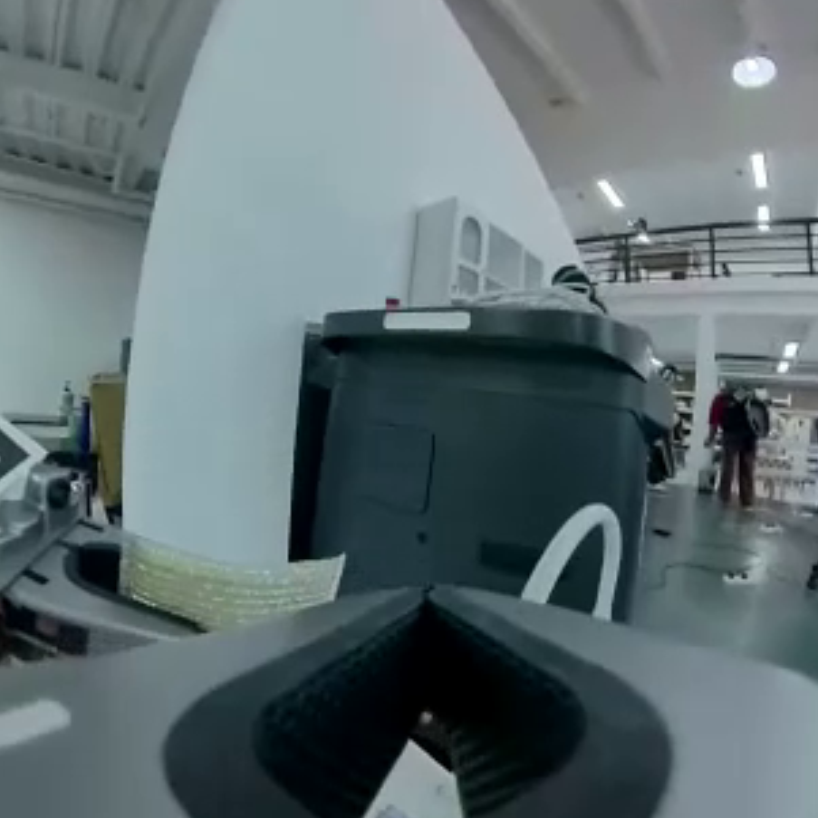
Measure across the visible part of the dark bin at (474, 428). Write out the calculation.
True size: about 48.3 cm
Opposite edges: (326, 437), (645, 471)
Apparent size = sqrt((645 - 326)^2 + (471 - 437)^2) = 321 px
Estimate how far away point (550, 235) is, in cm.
292.5
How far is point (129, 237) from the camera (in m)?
2.944
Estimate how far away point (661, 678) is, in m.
0.058
